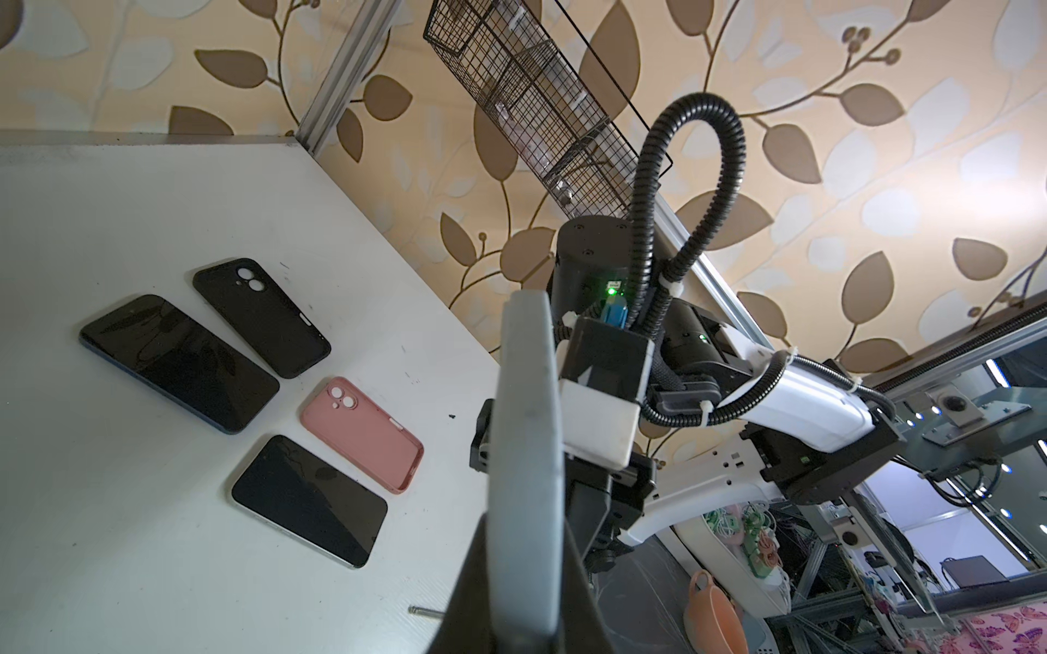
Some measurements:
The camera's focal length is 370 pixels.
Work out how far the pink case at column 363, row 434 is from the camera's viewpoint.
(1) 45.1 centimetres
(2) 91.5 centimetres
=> (1)
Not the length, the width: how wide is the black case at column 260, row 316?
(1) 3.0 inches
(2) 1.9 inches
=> (1)
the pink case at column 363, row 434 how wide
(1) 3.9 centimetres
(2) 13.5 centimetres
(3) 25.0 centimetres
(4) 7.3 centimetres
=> (4)
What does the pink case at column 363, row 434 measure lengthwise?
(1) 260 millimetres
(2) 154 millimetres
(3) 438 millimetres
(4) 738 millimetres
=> (2)
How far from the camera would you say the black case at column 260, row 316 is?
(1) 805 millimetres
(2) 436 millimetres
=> (2)
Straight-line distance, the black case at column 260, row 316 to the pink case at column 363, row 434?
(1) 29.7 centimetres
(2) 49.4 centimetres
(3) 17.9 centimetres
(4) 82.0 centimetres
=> (3)
